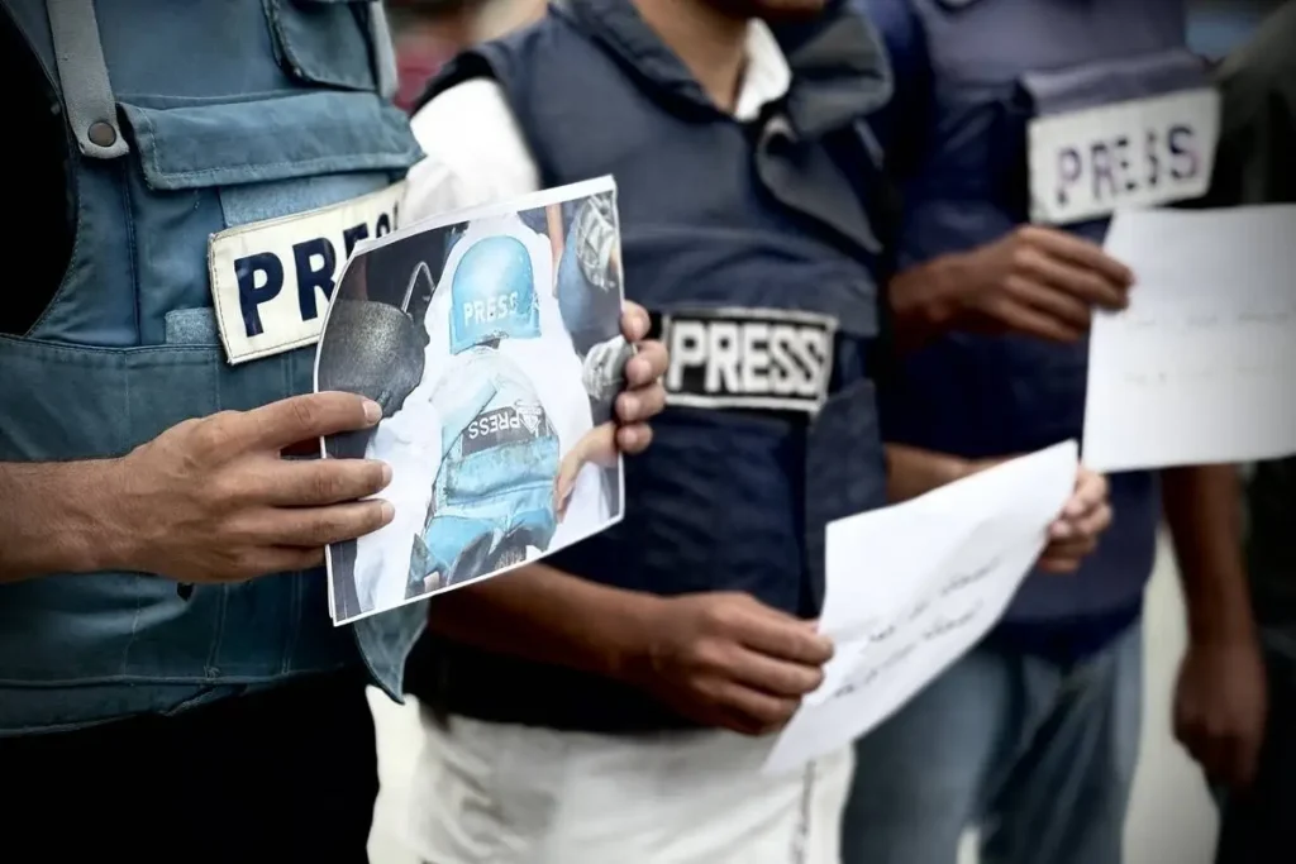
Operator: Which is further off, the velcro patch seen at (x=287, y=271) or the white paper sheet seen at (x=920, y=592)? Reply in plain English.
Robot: The more distant is the white paper sheet.
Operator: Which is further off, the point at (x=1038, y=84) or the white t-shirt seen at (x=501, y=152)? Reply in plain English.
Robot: The more distant is the point at (x=1038, y=84).
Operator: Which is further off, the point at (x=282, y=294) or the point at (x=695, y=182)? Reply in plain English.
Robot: The more distant is the point at (x=695, y=182).
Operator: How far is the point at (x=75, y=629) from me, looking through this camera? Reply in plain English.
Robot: Roughly 1.07 meters from the viewpoint.
